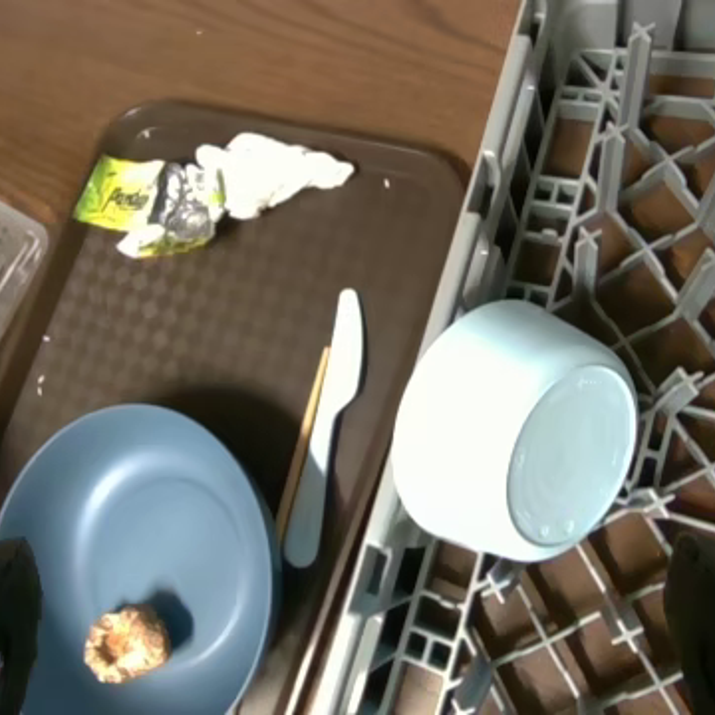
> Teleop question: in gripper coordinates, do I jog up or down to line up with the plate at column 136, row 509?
down
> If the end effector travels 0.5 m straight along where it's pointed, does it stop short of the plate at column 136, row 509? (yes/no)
no
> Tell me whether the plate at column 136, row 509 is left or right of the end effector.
left
